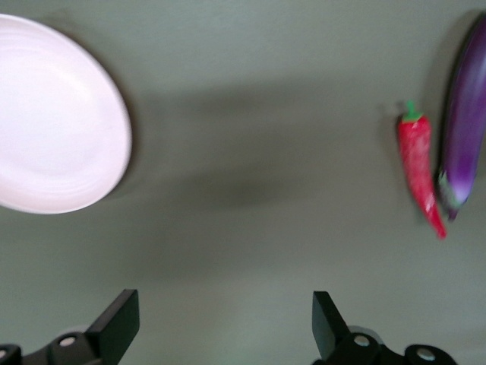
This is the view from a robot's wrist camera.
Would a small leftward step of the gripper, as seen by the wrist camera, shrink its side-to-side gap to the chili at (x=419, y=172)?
no
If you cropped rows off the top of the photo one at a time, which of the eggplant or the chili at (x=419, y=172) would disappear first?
the eggplant
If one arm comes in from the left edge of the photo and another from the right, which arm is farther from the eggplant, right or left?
left
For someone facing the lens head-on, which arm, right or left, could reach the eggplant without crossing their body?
left
